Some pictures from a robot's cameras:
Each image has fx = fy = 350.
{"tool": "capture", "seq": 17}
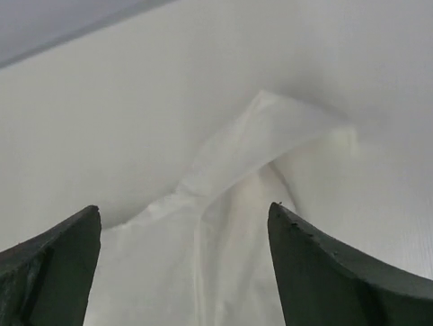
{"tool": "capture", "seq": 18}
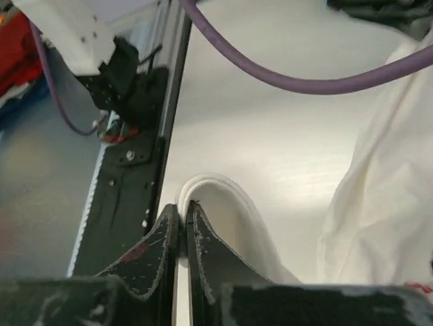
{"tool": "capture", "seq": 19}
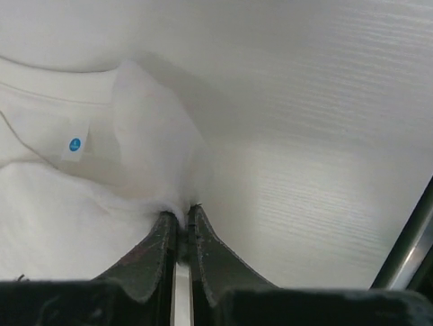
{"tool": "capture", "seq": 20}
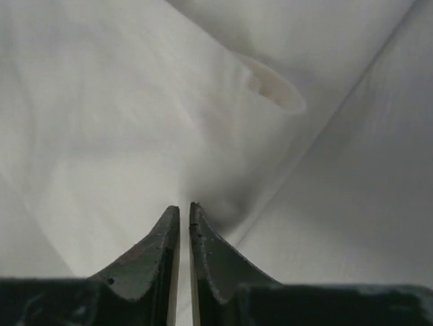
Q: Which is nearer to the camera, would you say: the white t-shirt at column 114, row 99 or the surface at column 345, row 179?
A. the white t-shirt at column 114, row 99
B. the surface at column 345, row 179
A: B. the surface at column 345, row 179
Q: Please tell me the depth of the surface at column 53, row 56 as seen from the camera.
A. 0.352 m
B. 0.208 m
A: B. 0.208 m
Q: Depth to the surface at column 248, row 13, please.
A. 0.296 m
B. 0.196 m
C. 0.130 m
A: C. 0.130 m
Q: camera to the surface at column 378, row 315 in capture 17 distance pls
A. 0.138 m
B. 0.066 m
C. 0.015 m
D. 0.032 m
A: B. 0.066 m
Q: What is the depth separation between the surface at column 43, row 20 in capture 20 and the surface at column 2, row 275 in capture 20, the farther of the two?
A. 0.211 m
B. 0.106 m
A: A. 0.211 m
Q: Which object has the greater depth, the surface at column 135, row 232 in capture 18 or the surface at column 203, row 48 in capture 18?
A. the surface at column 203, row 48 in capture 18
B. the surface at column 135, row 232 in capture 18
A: A. the surface at column 203, row 48 in capture 18
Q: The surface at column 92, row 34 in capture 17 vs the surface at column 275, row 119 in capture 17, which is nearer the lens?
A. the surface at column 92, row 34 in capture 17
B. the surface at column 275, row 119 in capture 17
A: B. the surface at column 275, row 119 in capture 17
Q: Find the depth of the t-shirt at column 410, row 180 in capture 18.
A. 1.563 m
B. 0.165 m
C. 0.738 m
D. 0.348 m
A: D. 0.348 m
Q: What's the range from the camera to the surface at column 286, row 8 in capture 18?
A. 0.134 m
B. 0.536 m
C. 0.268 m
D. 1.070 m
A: B. 0.536 m
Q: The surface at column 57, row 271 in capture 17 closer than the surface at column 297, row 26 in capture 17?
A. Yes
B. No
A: A. Yes
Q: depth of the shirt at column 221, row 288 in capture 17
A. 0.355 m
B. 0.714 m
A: A. 0.355 m
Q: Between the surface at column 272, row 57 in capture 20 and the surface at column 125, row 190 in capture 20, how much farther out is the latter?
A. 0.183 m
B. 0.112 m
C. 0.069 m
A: C. 0.069 m
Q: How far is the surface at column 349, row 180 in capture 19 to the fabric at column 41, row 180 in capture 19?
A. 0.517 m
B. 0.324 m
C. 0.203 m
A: C. 0.203 m
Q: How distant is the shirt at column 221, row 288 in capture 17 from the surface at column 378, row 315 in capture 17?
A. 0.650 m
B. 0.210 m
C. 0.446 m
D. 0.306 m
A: D. 0.306 m
